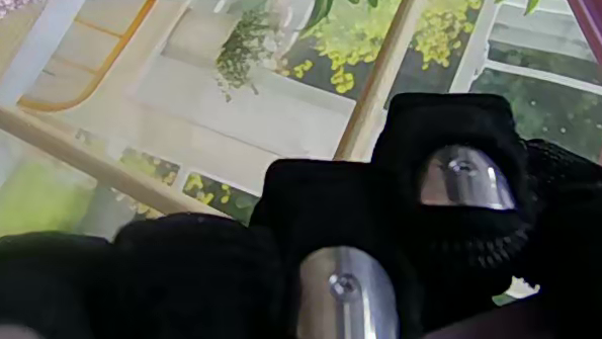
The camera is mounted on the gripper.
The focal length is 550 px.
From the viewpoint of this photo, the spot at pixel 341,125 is 563 mm away.
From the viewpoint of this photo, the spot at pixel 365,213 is 72 mm away.
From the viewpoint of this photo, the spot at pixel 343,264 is 65 mm away.
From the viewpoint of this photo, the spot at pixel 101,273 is 64 mm away.
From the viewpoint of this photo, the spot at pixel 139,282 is 62 mm away.
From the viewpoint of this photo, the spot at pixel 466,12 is 594 mm away.
